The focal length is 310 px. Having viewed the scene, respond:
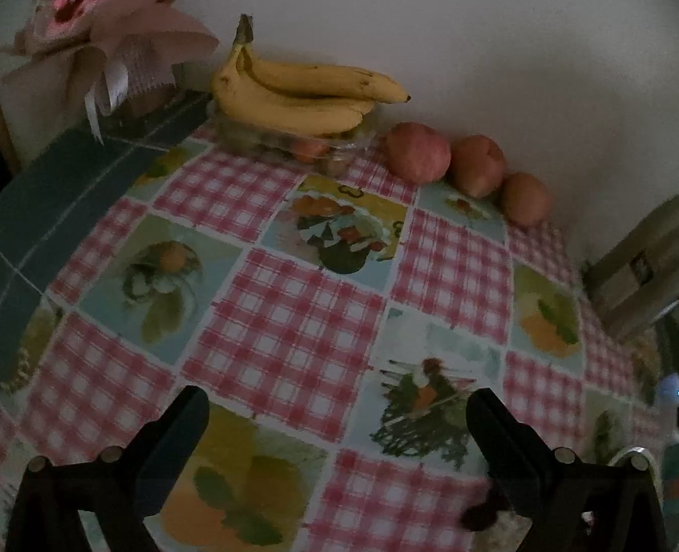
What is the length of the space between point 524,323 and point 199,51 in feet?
1.415

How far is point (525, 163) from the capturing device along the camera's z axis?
1.160 ft

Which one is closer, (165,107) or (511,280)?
(511,280)

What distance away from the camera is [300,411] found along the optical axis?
0.644ft

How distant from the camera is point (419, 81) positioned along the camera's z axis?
1.066ft

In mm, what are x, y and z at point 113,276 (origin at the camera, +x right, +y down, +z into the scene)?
(-197, -3, 219)

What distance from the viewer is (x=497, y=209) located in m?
0.369

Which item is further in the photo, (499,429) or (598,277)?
(598,277)

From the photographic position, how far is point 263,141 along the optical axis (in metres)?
0.317

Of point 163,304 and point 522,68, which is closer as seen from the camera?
point 163,304

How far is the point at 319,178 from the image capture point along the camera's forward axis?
1.067ft

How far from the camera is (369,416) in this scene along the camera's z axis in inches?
7.98

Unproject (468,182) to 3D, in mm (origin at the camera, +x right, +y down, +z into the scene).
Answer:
(158, -117, 348)

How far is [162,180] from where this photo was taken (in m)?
0.285

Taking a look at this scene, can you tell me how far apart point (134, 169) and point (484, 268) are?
1.334 ft

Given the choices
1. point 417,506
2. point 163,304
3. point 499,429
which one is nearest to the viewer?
point 499,429

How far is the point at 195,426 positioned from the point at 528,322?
30.6cm

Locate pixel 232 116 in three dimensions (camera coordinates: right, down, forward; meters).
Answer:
(-0.110, -0.168, 0.281)

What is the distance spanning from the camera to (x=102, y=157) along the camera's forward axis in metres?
0.297

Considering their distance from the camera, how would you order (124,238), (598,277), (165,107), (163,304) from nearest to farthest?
(163,304) → (124,238) → (598,277) → (165,107)

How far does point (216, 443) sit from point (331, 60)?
427 mm

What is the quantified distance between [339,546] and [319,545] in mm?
13

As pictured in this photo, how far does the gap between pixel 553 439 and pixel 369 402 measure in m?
0.191
